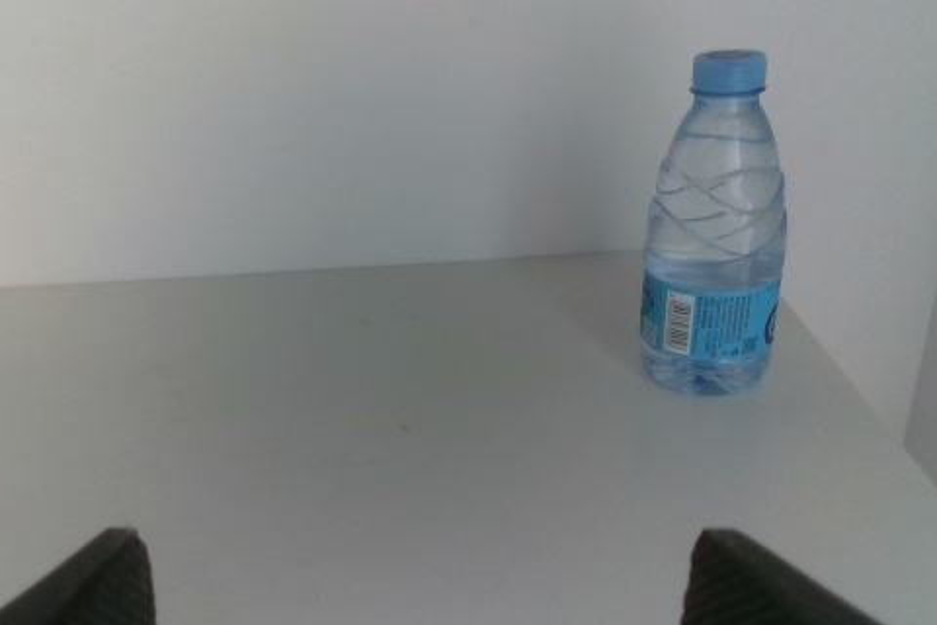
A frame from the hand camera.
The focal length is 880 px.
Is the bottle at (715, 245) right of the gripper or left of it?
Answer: Right.
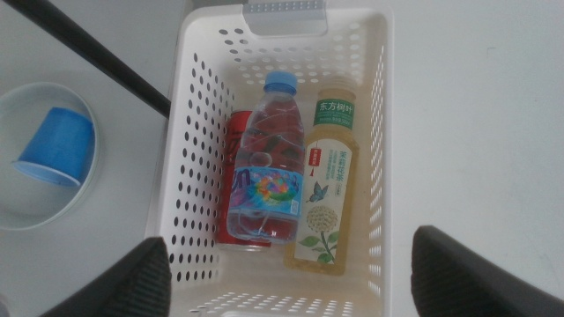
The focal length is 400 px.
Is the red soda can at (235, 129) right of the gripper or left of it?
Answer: Left.
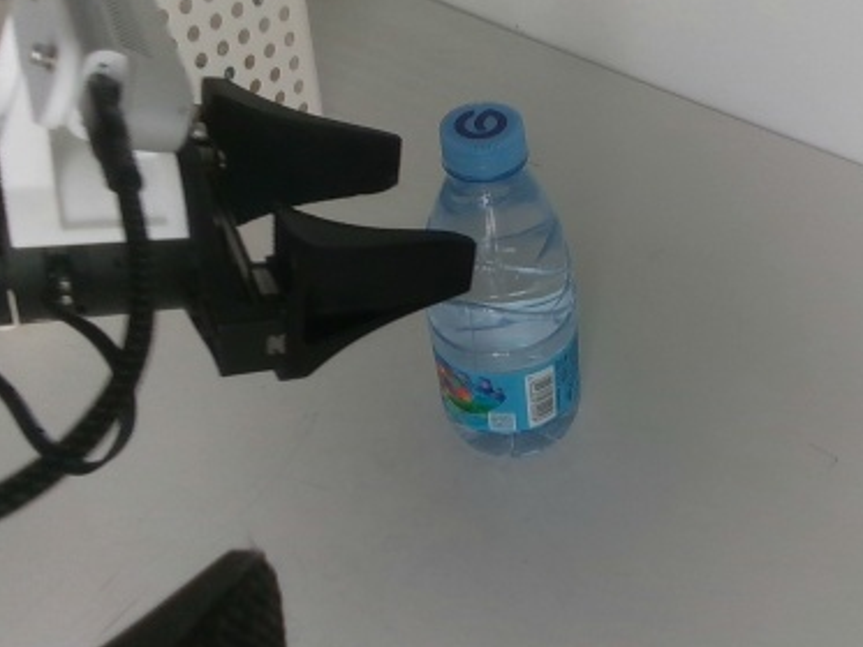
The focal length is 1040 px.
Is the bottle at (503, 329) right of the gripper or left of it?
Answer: Left.
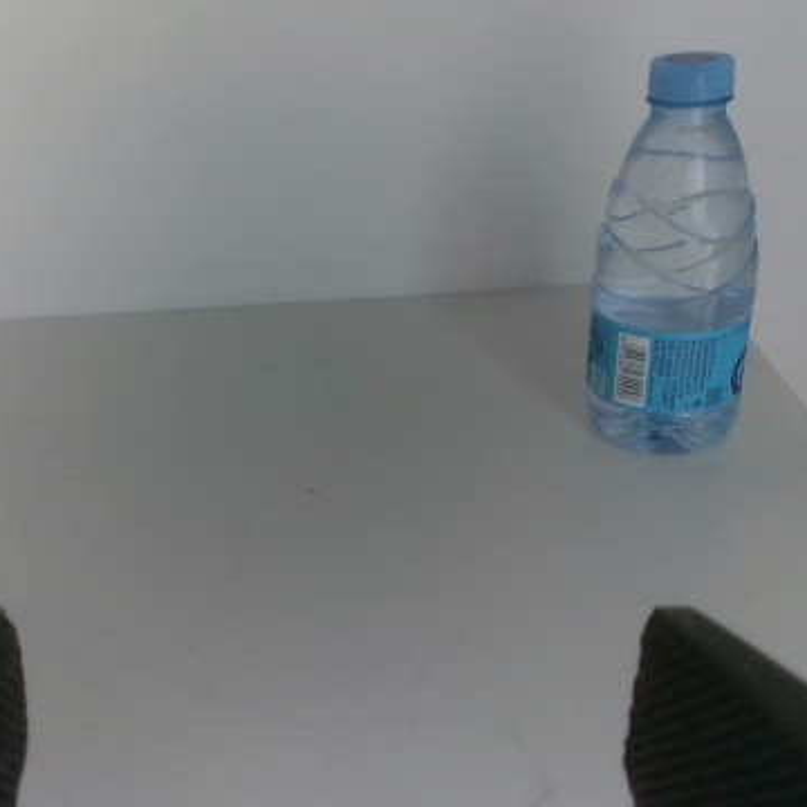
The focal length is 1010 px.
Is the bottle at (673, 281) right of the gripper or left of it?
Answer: Right.
